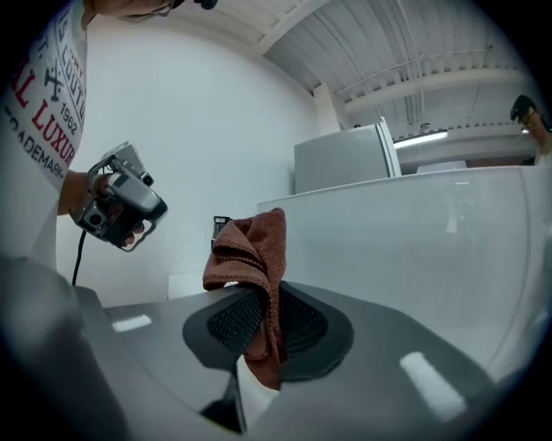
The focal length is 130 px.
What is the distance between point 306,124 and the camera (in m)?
1.153

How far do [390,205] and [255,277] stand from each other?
130mm

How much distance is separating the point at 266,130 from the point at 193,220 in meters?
0.759

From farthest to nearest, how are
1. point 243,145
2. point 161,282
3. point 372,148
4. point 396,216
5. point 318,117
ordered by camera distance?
point 318,117 > point 243,145 > point 372,148 > point 161,282 > point 396,216

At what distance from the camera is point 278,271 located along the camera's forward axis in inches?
3.97

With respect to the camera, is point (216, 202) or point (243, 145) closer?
point (216, 202)

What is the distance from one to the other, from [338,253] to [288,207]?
0.303 feet

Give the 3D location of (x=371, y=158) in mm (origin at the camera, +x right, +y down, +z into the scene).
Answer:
(463, -284, 512)

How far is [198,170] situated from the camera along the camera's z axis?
536 millimetres

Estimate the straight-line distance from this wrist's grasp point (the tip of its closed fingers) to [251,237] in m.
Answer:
0.039

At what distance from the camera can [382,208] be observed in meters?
0.098

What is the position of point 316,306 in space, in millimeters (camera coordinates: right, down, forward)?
(24, 51, 65)

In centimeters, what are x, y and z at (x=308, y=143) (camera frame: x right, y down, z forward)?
(20.5, -46.1, 72.9)

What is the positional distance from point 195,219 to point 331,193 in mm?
563

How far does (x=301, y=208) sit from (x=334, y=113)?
1.696 m

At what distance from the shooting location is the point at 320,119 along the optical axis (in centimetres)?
130.2

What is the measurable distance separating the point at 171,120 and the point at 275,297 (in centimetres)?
81.0

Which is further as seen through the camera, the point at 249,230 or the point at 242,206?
the point at 242,206

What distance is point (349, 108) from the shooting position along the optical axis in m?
1.549

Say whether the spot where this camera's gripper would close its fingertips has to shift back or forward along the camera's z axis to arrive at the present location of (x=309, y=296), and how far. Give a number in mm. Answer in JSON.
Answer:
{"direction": "back", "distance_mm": 29}

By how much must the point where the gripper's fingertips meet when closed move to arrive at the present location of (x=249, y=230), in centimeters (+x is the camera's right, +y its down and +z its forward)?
(-1.6, -4.2, 0.8)

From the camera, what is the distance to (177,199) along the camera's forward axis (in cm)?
47.2

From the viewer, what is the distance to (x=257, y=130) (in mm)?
763

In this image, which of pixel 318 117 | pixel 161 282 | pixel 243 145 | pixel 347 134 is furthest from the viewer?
pixel 318 117

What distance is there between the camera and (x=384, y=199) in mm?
97

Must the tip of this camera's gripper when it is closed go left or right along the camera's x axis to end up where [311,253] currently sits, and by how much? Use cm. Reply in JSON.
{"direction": "right", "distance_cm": 5.2}

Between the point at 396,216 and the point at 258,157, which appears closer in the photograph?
the point at 396,216
